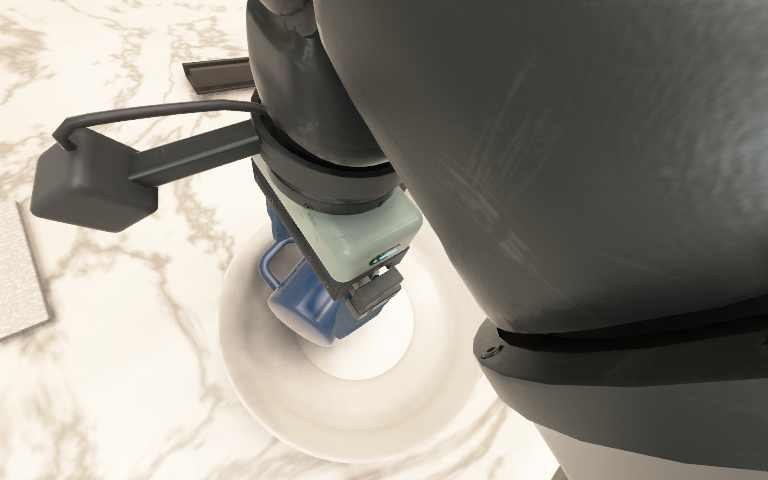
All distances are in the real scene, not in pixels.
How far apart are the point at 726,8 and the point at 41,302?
17.62 inches

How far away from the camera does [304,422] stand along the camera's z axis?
10.16 inches

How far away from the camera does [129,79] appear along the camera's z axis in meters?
0.467

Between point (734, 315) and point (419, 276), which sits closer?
point (734, 315)

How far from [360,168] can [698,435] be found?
0.105 m

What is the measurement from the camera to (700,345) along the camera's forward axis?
21 millimetres

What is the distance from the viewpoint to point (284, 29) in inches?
2.96

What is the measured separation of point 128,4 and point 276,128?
76.9cm

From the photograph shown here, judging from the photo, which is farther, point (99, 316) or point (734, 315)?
point (99, 316)

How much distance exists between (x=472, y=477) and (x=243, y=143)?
37.5 cm

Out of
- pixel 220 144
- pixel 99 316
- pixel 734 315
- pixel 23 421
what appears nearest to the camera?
pixel 734 315

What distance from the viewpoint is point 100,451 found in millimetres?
246

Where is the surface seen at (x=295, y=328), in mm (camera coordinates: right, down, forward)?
(-94, 94, 309)

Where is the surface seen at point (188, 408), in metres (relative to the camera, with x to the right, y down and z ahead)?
(-0.185, 0.159, 0.275)

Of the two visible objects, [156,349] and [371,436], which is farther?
[156,349]

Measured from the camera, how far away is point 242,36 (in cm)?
60.6

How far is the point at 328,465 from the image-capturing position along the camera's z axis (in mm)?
280

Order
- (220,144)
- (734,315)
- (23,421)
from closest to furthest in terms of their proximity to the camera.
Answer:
(734,315)
(220,144)
(23,421)

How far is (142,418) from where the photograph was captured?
10.38 inches

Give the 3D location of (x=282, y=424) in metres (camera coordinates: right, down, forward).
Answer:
(-0.083, 0.151, 0.238)

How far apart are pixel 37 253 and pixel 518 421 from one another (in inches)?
22.31

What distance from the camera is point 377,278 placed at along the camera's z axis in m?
0.159

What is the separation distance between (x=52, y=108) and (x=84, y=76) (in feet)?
0.265
